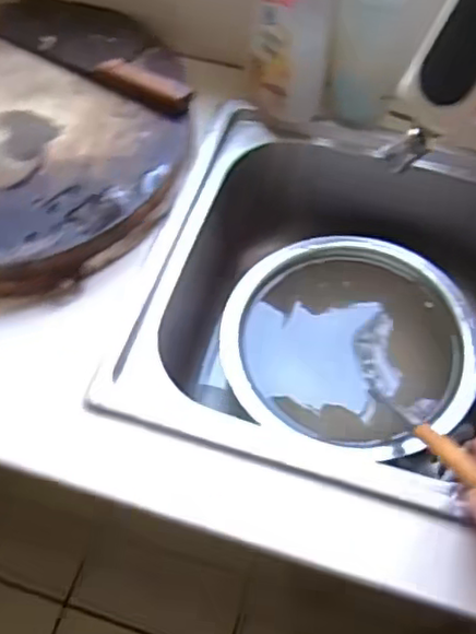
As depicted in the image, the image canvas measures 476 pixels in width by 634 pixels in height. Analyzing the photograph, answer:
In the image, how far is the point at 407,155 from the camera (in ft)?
1.870

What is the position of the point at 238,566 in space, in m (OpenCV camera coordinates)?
(0.001, 0.452, 1.260)

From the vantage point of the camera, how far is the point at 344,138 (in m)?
0.951

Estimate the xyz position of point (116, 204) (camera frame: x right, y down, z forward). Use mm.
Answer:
(-123, -114, 696)

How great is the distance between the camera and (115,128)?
742 millimetres

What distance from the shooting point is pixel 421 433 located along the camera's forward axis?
0.670 meters

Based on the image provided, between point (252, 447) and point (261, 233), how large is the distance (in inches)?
13.30

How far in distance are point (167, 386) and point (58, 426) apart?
0.109m

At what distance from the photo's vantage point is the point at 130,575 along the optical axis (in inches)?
50.22

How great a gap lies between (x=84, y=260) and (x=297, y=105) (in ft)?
1.001

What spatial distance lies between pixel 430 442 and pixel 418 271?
0.232 meters

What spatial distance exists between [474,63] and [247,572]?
101.1 cm

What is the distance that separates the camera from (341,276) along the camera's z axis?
0.840 metres

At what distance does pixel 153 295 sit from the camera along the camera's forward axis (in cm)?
69.2

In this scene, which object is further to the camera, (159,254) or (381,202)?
(381,202)

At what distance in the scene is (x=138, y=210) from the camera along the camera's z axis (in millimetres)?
694

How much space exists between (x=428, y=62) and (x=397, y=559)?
1.287 feet

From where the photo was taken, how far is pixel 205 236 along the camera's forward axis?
0.766m

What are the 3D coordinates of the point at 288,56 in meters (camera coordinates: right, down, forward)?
(0.055, -0.282, 0.741)
